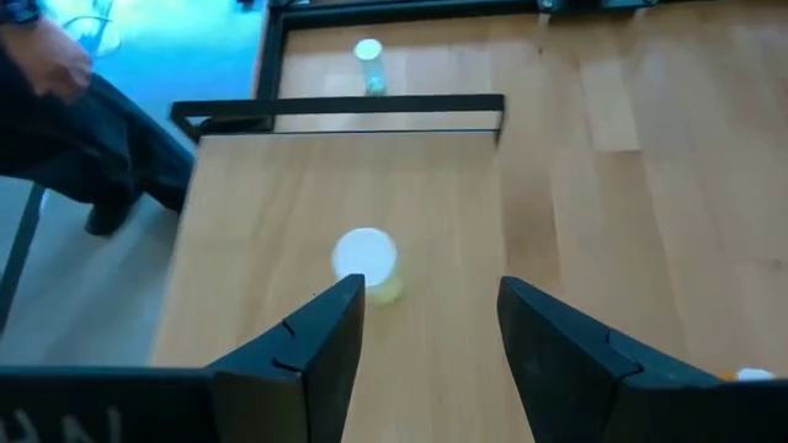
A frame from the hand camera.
With 10 centimetres more along my pointing direction, would I still be short of the pale yellow bottle? Answer yes or no.
Answer:
no
Does the pale yellow bottle appear on the left or right relative to the tool tip?
Answer:
left
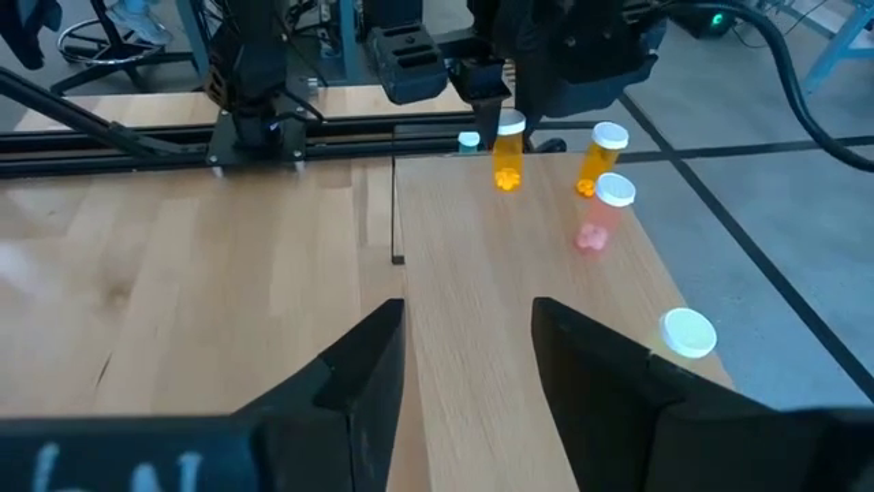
With 10 centimetres more along my pointing direction, would I still be short of the orange medicine bottle seen at (508, 161)? Answer yes or no.
Answer:
yes
Does the white-capped bottle seen at (688, 332) appear on the left or right relative to the tool tip?
Answer:
right
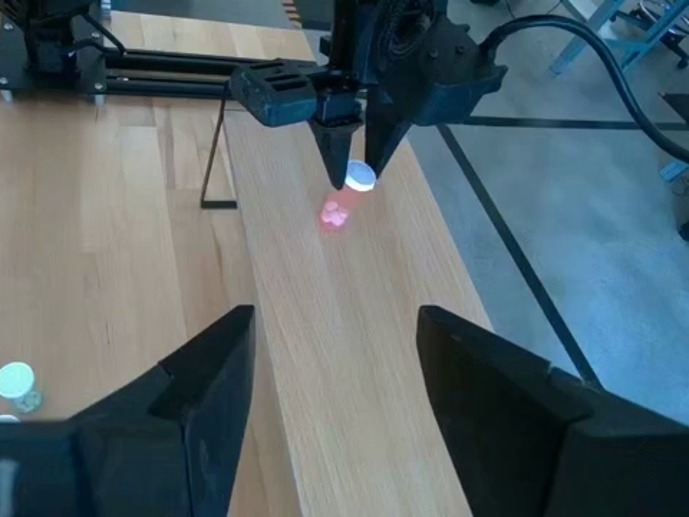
With 70 centimetres more along my pointing direction, would I still be short of the red-pink medicine bottle seen at (335, 213)? Answer yes or no.
Answer:
no
Does the red-pink medicine bottle seen at (335, 213) appear on the left or right relative to the tool tip?
Answer:
right
